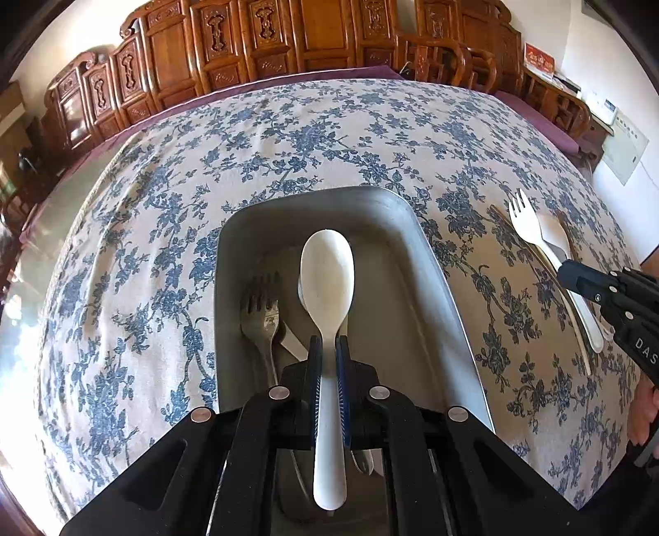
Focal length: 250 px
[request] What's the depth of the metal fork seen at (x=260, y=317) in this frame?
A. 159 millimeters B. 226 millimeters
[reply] A
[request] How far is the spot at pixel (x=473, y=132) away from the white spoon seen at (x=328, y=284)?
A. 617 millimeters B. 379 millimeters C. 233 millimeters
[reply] B
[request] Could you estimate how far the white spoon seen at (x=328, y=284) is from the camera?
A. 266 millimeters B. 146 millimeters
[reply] B
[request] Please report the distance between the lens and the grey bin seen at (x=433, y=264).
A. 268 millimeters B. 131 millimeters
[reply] B
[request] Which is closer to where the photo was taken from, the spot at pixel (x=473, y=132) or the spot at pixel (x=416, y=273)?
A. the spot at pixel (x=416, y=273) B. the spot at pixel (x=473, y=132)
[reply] A
